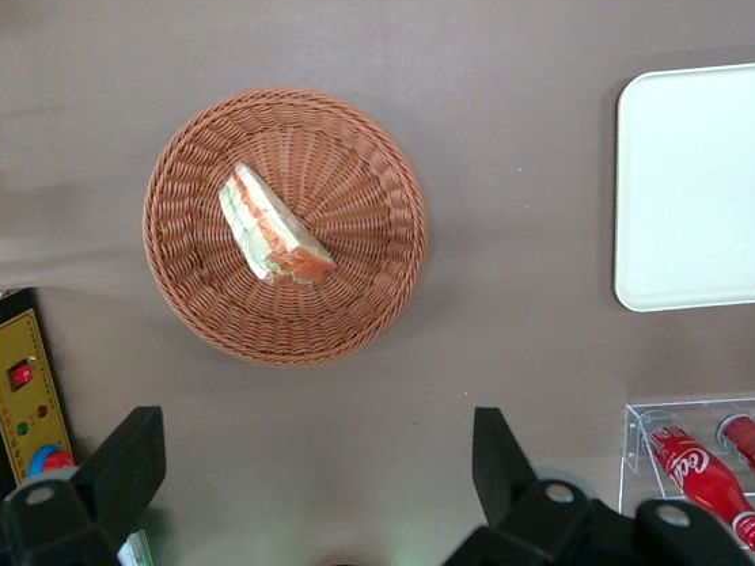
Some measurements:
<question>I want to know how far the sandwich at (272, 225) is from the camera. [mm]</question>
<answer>491</answer>
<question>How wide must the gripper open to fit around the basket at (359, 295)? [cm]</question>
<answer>29</answer>
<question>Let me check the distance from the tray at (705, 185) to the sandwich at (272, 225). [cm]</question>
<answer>48</answer>
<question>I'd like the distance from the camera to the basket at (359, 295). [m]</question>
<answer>0.60</answer>
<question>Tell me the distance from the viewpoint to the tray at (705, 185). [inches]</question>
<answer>23</answer>
